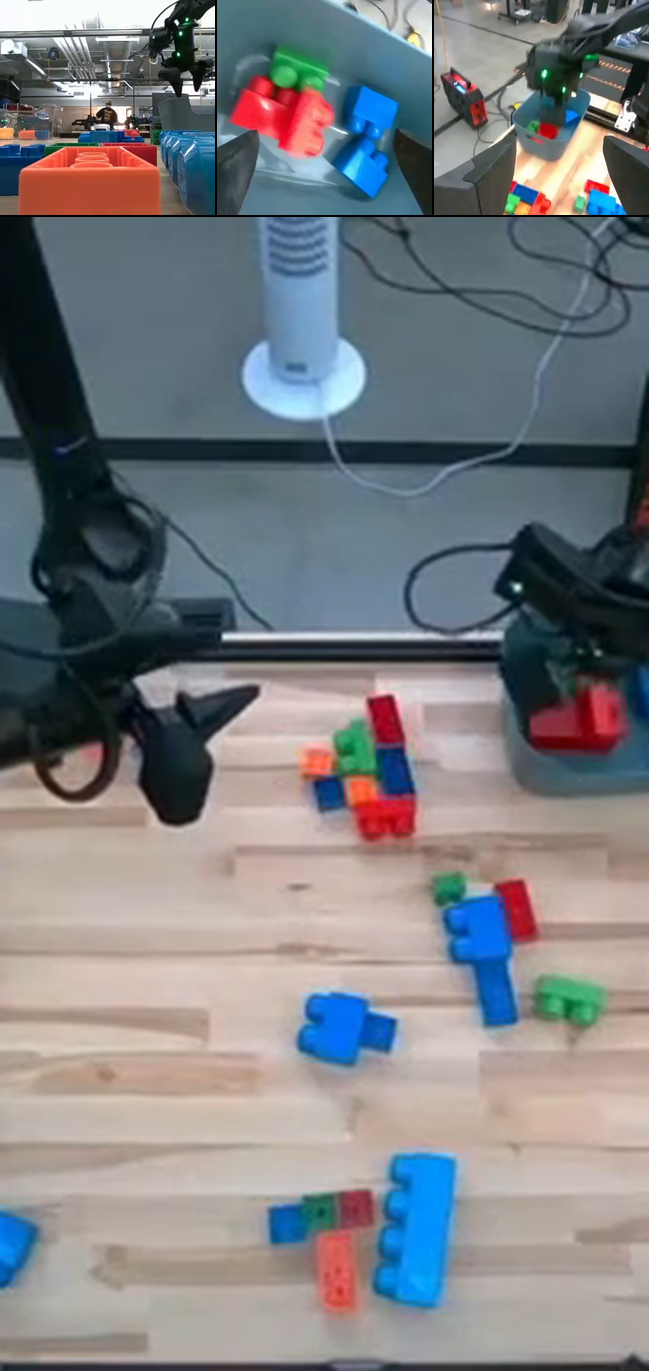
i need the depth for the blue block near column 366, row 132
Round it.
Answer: about 27 cm
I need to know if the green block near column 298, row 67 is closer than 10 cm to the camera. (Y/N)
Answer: N
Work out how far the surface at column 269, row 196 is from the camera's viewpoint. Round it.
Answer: about 21 cm
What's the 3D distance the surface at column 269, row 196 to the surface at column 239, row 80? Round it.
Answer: about 13 cm
